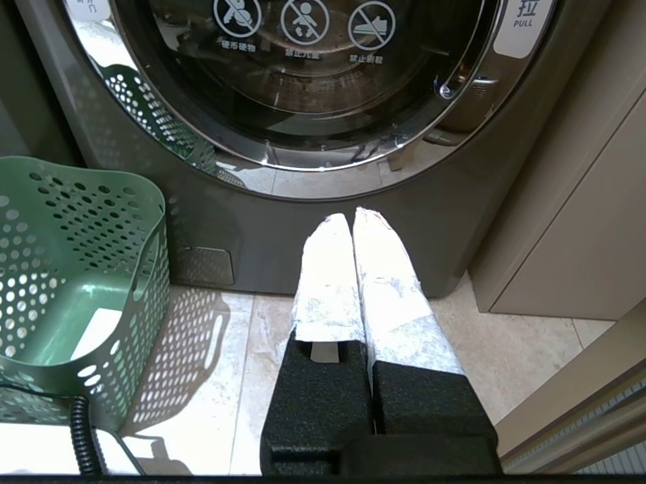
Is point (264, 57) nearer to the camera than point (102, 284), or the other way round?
Point (264, 57)
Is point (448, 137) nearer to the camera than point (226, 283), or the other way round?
Point (448, 137)
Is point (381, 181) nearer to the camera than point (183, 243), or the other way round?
Point (381, 181)
